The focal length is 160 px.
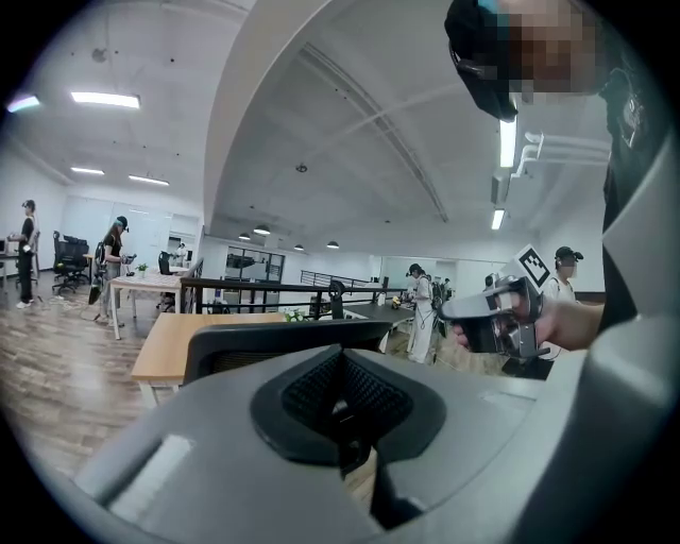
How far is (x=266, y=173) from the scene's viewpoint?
3561mm

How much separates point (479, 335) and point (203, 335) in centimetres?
32.9

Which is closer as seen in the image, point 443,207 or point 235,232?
point 443,207

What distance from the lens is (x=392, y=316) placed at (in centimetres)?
220.1

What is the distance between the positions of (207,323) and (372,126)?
125.05 inches

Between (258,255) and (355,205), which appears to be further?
(258,255)

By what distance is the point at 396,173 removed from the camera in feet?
10.117

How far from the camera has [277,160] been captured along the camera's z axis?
3.075 m

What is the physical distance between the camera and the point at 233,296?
7.929 m

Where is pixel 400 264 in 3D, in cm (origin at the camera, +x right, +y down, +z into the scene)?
(225.9, -23.8, 579.7)

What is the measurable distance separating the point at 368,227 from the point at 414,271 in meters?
4.024

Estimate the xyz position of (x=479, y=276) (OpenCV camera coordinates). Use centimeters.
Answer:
(430.2, 19.9, 400.8)

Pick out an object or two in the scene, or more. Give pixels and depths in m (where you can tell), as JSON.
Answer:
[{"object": "open office", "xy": [422, 309], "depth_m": 2.306}, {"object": "light wooden desk", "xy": [168, 343]}]

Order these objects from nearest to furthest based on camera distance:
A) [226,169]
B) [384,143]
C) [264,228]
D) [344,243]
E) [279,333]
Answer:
1. [279,333]
2. [384,143]
3. [226,169]
4. [264,228]
5. [344,243]

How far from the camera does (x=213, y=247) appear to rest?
621.1 centimetres

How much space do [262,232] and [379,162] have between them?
12.742 feet

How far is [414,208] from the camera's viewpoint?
14.778ft

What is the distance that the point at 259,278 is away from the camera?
22.143 ft
